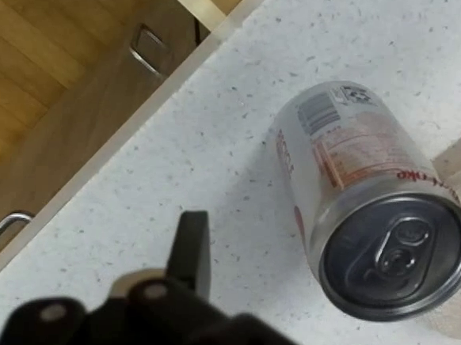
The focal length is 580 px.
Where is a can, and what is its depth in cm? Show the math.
Location: (382, 222)
Edges: (300, 233), (432, 167)
Apparent size = sqrt((432 - 300)^2 + (233 - 167)^2) = 148 px
Real size: about 4.9 cm
Depth = focal length * real size / apparent size = 580 * 4.9 / 148 = 19.2 cm
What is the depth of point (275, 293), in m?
0.312
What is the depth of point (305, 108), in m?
0.243
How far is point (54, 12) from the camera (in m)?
1.032
